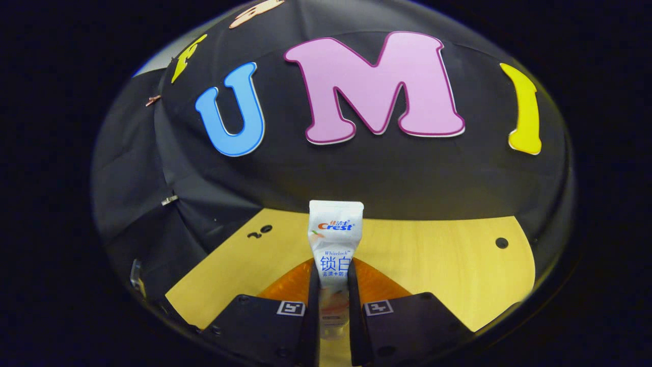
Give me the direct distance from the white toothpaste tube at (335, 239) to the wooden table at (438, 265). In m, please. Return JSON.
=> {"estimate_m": 0.389}
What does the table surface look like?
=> It is a light, yellowish wood-look surface.
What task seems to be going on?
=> Gripping a Crest tube
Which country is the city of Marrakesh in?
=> Morocco
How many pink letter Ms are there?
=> There is one pink letter M.
